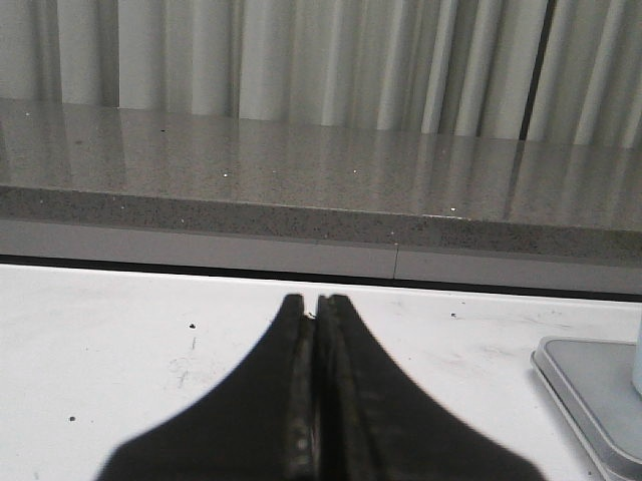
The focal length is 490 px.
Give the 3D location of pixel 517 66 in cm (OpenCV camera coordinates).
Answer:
(45.1, -35.0, 114.3)

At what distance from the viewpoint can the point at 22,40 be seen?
1070 millimetres

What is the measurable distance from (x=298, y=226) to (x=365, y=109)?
68.7 centimetres

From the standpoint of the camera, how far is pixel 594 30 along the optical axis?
1.127 metres

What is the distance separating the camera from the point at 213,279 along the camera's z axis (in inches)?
23.08

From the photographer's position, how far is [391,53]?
1.123m

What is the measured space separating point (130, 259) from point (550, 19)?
1.050m

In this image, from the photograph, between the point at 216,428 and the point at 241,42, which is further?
the point at 241,42

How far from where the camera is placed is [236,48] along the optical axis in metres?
1.144

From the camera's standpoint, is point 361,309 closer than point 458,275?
Yes

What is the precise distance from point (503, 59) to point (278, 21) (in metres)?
0.528

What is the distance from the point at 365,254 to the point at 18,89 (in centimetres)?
94.8

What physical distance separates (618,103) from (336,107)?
67.8 cm

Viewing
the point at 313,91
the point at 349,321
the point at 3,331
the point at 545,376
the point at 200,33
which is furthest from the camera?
the point at 313,91

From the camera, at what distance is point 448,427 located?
0.067 meters

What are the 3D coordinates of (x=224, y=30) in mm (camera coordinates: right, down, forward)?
(-218, -419, 1104)

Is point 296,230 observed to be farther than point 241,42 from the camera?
No

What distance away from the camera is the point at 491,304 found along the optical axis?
581 mm

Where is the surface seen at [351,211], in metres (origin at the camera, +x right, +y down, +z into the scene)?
(0.035, -0.007, 0.569)

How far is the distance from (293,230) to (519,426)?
0.306m

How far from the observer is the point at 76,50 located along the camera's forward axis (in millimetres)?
1079

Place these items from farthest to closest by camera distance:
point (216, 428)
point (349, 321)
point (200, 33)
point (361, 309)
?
point (200, 33) → point (361, 309) → point (349, 321) → point (216, 428)

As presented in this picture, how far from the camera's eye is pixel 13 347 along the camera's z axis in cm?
43.3
